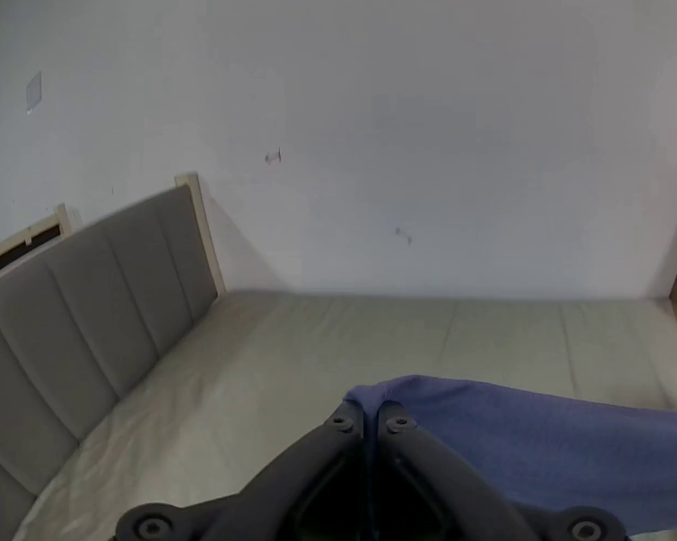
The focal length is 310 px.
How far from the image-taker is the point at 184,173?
83.4 cm

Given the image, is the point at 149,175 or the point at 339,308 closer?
the point at 339,308

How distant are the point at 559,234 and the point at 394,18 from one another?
66.9cm

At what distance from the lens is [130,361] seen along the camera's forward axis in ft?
1.940

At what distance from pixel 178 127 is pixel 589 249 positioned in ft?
3.982

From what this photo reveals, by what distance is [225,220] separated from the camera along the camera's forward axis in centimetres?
88.1

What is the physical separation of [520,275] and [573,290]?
184 mm

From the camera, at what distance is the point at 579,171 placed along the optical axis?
567 millimetres

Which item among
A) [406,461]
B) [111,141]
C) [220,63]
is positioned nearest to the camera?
[406,461]

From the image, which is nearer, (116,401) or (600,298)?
(116,401)

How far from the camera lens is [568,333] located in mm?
571

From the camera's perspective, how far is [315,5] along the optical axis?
1.823 ft

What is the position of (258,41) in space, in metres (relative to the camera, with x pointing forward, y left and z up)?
(0.626, 0.216, 0.572)

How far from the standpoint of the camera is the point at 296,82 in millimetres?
658

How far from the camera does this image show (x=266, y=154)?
0.760 m

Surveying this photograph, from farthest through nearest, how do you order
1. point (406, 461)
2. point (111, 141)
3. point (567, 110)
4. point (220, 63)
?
point (111, 141) → point (220, 63) → point (567, 110) → point (406, 461)

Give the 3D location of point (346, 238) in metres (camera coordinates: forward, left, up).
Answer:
(0.811, -0.020, 0.086)

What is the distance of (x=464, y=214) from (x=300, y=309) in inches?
19.20

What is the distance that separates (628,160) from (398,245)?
0.666 metres

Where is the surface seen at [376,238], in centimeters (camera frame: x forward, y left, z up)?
(79.1, -9.8, 8.3)

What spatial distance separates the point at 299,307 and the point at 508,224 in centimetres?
58.7

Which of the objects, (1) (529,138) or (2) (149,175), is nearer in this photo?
(1) (529,138)

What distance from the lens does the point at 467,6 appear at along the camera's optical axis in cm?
47.7
